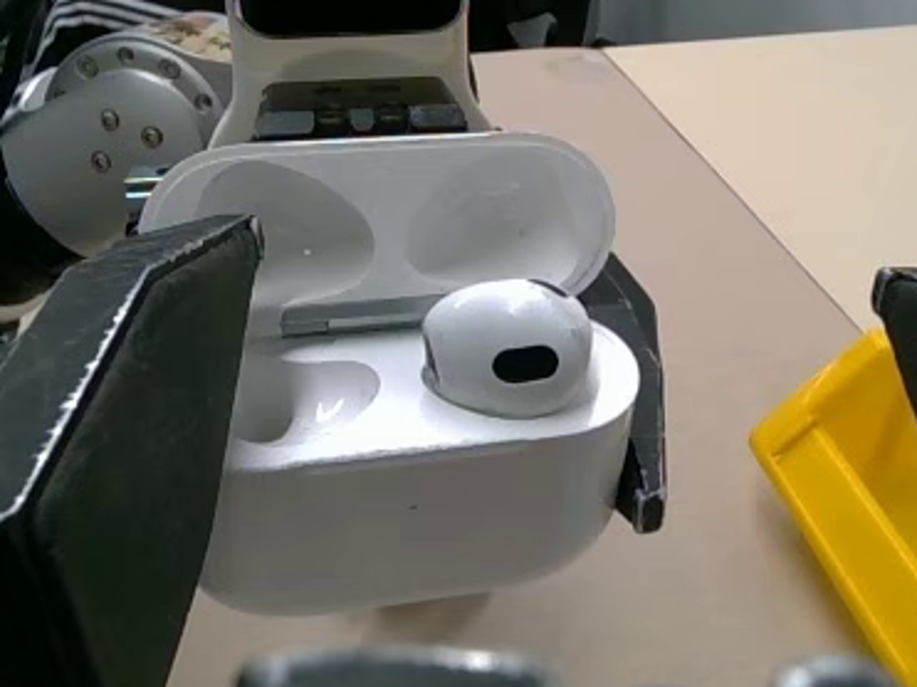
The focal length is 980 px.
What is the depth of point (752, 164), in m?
0.601
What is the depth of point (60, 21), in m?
0.255
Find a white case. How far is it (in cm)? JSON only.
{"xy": [409, 371], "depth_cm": 11.7}
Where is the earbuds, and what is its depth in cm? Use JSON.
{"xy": [507, 342], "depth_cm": 10.7}
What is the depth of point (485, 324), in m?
0.108
